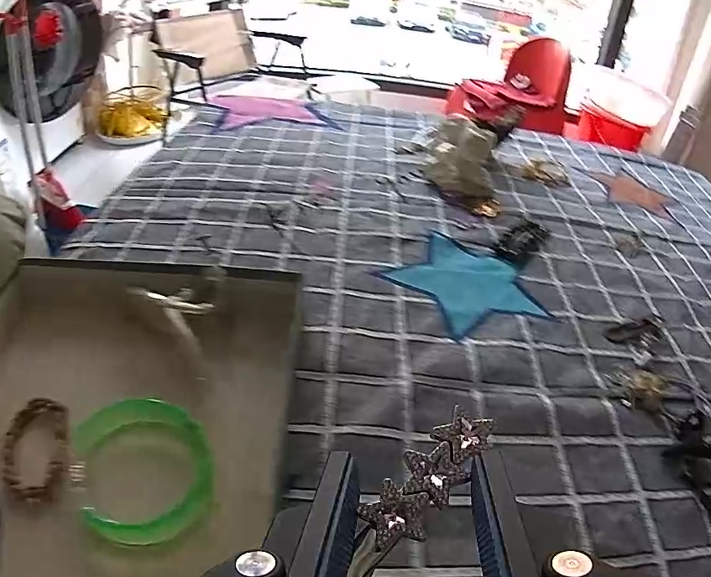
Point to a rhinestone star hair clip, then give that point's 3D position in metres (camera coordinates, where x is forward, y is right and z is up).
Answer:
(431, 479), at (0.122, 0.018, -0.047)

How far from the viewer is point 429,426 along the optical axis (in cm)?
27.1

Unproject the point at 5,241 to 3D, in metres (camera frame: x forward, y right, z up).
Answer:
(0.510, -0.415, 0.064)

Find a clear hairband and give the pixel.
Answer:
(175, 305)

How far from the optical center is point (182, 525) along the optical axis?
201 mm

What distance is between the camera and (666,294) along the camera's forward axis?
0.40 meters

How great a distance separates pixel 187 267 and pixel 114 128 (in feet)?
6.47

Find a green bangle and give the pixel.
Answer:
[148, 473]

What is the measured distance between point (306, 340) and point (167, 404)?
0.10 m

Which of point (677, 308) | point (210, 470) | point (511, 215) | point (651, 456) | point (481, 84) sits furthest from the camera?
point (481, 84)

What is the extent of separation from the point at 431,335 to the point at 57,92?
6.145 feet

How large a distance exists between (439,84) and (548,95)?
57.0 centimetres

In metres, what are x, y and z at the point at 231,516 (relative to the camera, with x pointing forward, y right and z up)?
(0.215, -0.059, -0.102)

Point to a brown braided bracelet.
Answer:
(34,449)

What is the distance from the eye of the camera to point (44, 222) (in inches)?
48.60

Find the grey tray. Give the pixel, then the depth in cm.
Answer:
[243, 381], 28.0 cm

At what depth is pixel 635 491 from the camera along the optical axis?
239 millimetres

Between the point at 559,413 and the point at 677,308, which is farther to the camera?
the point at 677,308

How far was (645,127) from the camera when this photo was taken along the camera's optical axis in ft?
5.89

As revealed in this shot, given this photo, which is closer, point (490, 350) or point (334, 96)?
point (490, 350)

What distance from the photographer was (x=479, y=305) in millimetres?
358

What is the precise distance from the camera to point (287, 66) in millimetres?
1835
